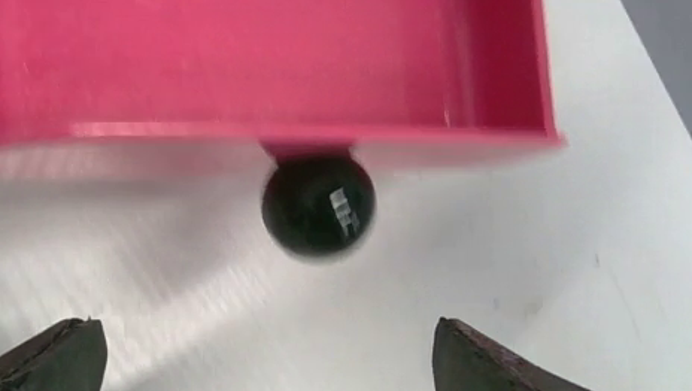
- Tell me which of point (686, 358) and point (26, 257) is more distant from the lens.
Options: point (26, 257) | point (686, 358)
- point (686, 358)
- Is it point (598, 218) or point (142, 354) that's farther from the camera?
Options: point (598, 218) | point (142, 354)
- point (598, 218)
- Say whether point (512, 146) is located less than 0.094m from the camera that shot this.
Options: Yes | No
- No
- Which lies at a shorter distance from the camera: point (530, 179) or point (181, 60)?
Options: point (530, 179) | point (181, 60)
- point (181, 60)
